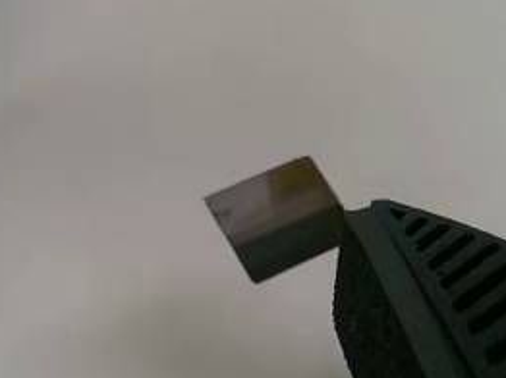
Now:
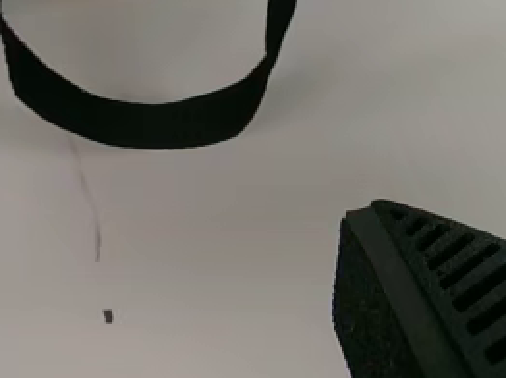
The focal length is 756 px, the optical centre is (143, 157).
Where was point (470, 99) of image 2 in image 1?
[81, 120]
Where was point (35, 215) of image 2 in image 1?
out of view
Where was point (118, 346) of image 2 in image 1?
out of view
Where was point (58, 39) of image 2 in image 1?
out of view
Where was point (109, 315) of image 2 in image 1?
out of view
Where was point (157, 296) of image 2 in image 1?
out of view
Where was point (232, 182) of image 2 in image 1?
out of view
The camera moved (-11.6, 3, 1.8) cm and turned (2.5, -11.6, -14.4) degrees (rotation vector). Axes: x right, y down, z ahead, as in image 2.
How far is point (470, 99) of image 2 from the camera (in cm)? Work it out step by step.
Match in image 1: (81, 120)
Lens distortion: small
Corrected for the turn = (81, 120) rotated by (-2.5, 11.6, 14.4) degrees = (240, 158)
Disparity in x = 240 - 470 = -230 px
Pixels from centre = 240 - 143 = 97 px
Depth = (focal length · move right - pixels from centre · move ahead) / disparity = (756 · (-11.6) - 97 · 1.8) / (-230) = (-8769.6 - 174.6) / (-230) = -8944.2 / (-230) = 38.9 cm
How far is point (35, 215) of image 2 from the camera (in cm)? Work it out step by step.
Match in image 1: out of view, so can't triangulate
Estimated depth ≈ 35.5 cm
